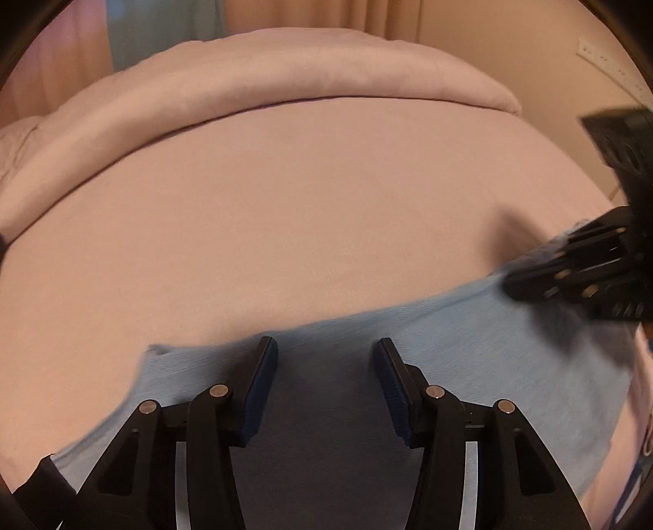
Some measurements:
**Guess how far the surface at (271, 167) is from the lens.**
20.9 centimetres

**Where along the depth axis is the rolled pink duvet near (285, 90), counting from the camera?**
26.1 centimetres

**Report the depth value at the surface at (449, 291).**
14.1 centimetres

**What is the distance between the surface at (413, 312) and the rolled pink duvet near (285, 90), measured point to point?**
31.0 centimetres

